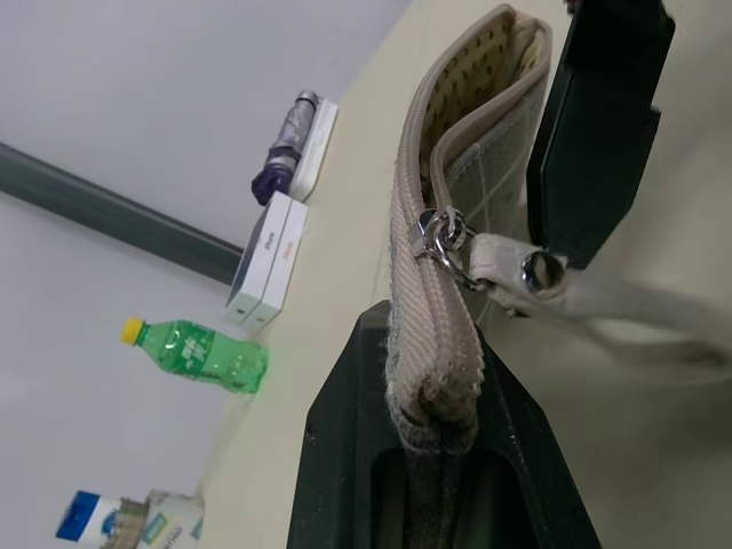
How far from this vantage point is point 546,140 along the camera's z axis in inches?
4.07

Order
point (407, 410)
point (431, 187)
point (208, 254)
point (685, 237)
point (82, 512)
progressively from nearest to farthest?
point (407, 410) < point (431, 187) < point (685, 237) < point (82, 512) < point (208, 254)

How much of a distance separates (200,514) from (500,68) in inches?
21.08

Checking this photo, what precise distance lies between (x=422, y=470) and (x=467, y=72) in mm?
101

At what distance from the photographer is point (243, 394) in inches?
21.98

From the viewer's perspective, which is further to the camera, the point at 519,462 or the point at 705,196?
the point at 705,196

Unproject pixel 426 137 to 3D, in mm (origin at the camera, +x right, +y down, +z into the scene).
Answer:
(14, -31, 99)

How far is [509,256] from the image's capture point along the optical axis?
6.6 cm

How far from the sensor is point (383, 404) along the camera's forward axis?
0.06 meters

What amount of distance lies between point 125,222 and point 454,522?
940 mm

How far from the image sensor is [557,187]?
104 mm

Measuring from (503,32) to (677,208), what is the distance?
3.18 inches

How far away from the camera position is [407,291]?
6.7 cm

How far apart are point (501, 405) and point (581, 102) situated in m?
0.08

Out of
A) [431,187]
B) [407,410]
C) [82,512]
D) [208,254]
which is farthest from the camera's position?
[208,254]

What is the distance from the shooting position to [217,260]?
36.24 inches

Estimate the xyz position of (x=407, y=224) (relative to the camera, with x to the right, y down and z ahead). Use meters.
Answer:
(0.007, -0.009, 0.075)

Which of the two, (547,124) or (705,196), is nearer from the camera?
(547,124)

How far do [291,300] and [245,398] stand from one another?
0.13 m

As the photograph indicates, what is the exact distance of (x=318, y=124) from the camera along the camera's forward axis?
2.372ft

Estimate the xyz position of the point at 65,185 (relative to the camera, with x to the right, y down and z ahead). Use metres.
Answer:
(-0.552, -0.170, 0.832)

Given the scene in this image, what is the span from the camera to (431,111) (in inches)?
4.10

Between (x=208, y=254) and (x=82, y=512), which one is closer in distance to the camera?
(x=82, y=512)
